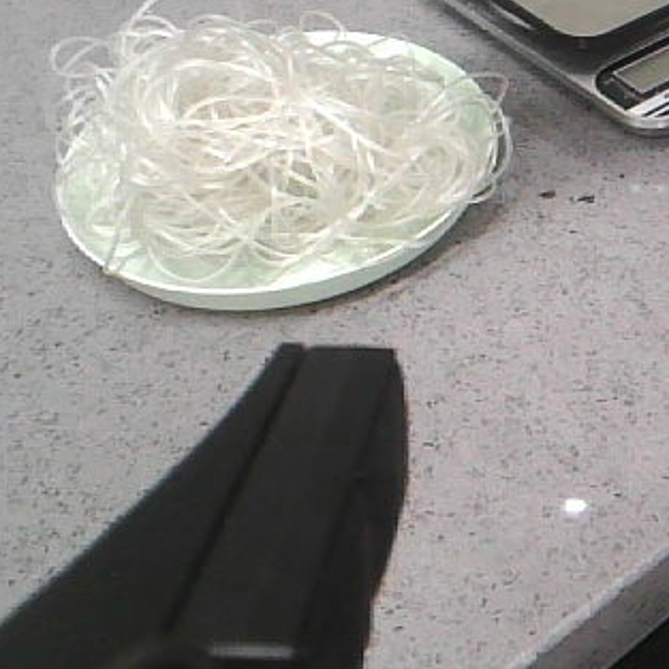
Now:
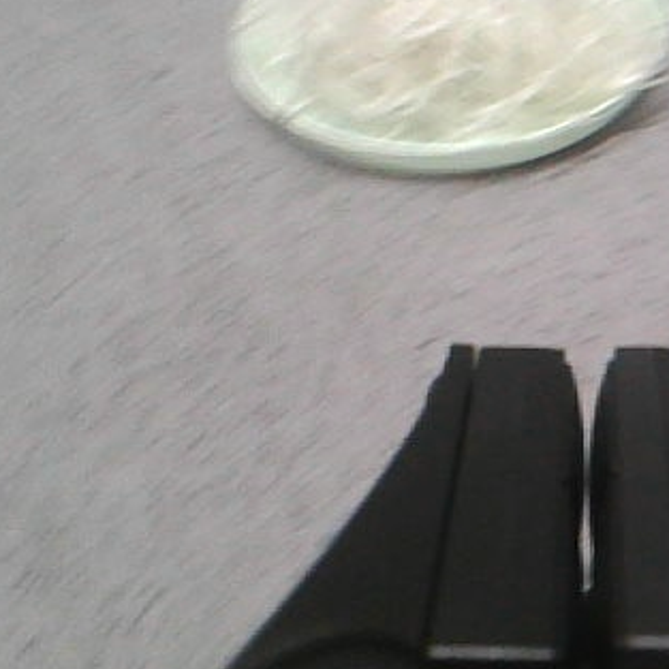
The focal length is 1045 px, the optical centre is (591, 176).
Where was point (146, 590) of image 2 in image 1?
out of view
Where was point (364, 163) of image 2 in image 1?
[196, 303]
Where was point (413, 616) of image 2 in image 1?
on the gripper
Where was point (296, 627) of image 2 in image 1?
on the gripper
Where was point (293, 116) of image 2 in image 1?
[120, 263]
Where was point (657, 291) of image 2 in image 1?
[489, 408]
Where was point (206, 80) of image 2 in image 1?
[33, 225]
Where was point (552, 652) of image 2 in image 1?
on the gripper
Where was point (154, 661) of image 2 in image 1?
out of view
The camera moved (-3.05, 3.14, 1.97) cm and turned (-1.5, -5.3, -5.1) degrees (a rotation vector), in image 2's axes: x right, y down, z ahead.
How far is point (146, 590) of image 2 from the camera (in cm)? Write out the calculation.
Same point in image 1: out of view, so can't triangulate
Depth by eye ≈ 27.7 cm
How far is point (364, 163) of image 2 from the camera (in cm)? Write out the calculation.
Same point in image 1: (196, 303)
Lens distortion: small
Corrected for the turn = (196, 303) rotated by (1.5, 5.3, 5.1) degrees = (296, 242)
Parallax in y = 242 − 163 = 79 px
Pixels from centre = 242 − 176 = 66 px
Depth = (focal length × move down − pixels from centre × move ahead) / parallax = (1045 × 3.14 − 66 × 1.97) / 79 = (3281.3 − 130.02) / 79 = 3151.28 / 79 = 39.9 cm
